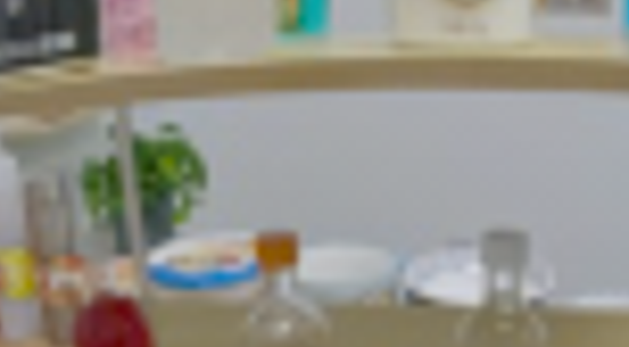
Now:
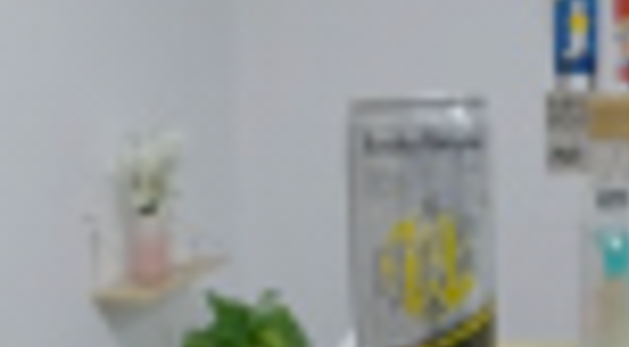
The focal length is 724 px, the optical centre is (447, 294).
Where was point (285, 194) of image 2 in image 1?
hidden
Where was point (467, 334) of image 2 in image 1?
out of view
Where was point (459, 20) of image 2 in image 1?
out of view
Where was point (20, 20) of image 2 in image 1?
out of view
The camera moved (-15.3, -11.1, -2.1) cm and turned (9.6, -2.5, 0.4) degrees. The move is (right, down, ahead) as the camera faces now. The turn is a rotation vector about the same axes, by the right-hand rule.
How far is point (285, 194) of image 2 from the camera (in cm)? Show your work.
Match in image 1: hidden, so can't triangulate
Depth: about 212.5 cm
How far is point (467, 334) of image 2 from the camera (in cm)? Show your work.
Match in image 1: out of view, so can't triangulate
Depth: about 26.8 cm
